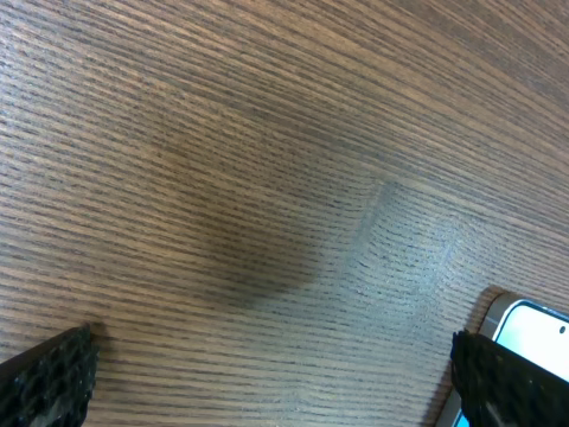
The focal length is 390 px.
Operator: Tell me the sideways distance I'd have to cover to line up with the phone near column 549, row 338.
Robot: My estimate is 111 millimeters right.
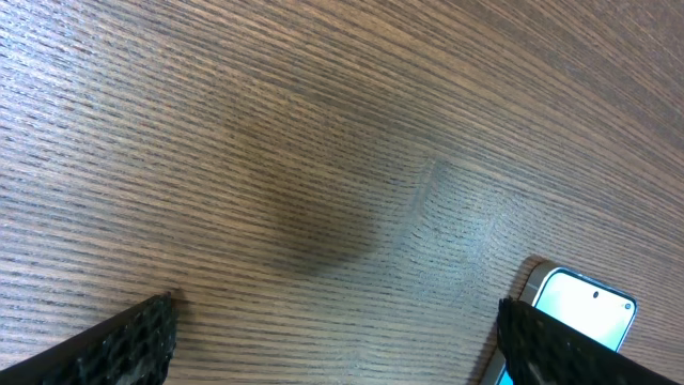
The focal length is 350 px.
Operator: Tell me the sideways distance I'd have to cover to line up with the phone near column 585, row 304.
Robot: My estimate is 110 millimeters right.
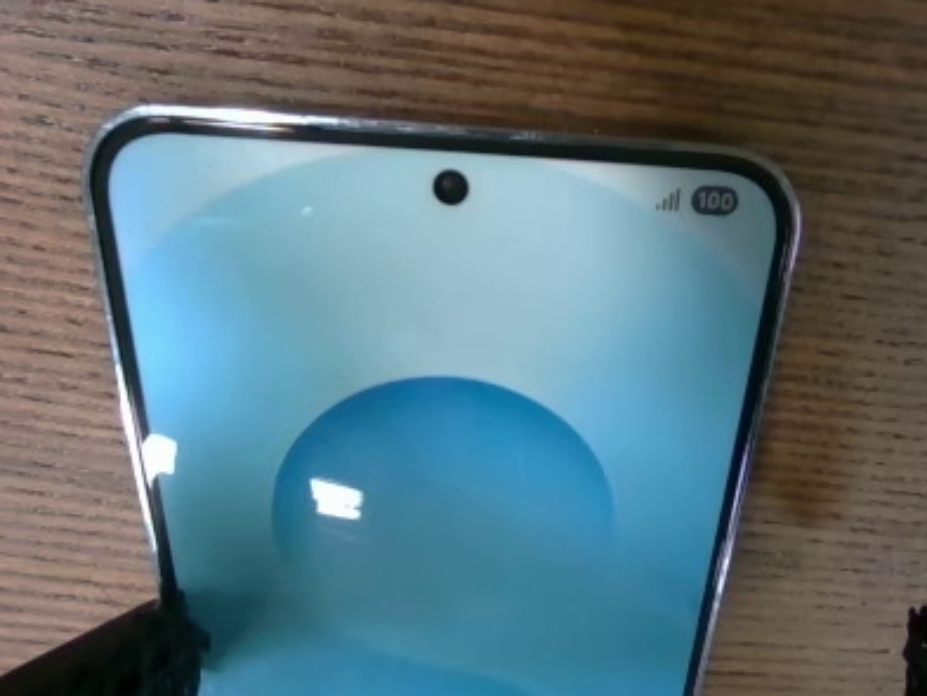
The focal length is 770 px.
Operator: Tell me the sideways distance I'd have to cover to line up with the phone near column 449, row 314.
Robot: My estimate is 12 millimeters left.
